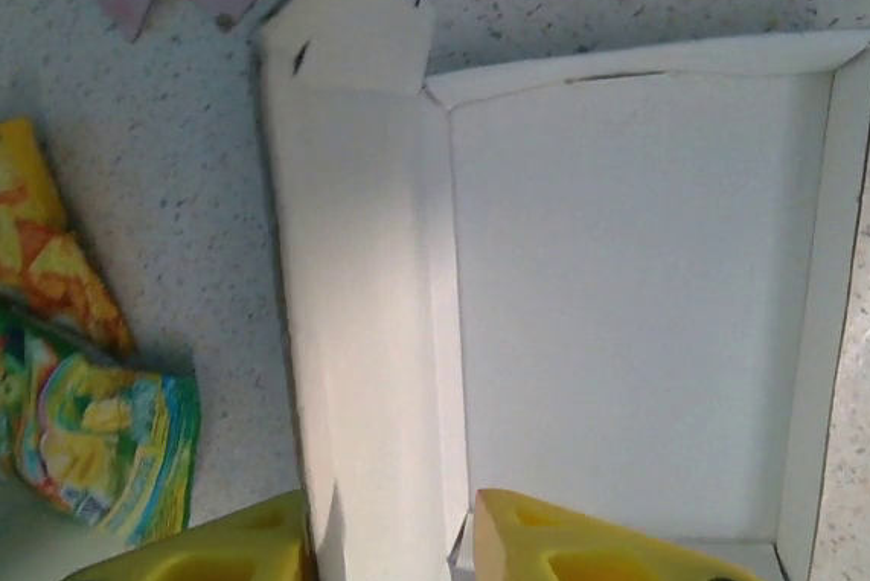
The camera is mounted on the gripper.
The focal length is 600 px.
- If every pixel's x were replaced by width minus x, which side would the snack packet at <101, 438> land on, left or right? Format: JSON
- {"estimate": "right"}
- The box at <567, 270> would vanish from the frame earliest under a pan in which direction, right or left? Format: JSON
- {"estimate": "left"}
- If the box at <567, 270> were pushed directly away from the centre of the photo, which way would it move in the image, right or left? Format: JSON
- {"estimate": "right"}
